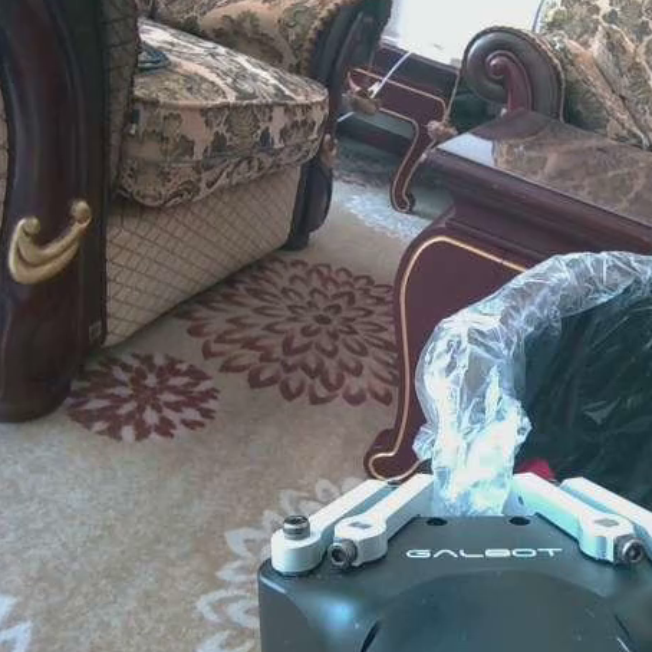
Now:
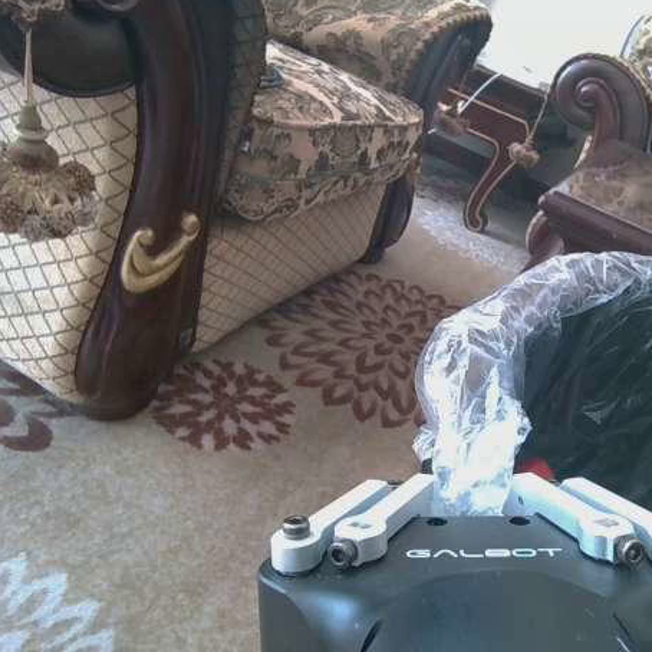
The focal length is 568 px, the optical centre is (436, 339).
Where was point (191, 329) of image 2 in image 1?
[100, 322]
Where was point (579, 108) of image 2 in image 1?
[491, 81]
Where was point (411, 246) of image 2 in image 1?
[337, 230]
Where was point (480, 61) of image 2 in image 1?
[388, 40]
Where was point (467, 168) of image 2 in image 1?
[387, 149]
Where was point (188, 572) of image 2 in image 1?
[111, 559]
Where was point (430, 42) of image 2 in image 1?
[327, 20]
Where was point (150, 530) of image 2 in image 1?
[68, 523]
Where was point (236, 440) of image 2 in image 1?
[158, 429]
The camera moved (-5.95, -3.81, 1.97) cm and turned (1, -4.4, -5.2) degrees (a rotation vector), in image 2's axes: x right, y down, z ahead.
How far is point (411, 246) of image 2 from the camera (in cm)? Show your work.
Same point in image 1: (337, 230)
Lens distortion: small
Without the rotation = (337, 230) rotated by (-1, 4.4, 5.2) degrees = (391, 235)
Parallax in x = 391 - 411 = -20 px
Pixels from centre = 391 - 436 = -45 px
Depth = (focal length × move right - pixels from centre × move ahead) / parallax = (568 × (-5.95) - (-45) × 1.97) / (-20) = (-3379.6 - (-88.65)) / (-20) = -3290.95 / (-20) = 164.5 cm
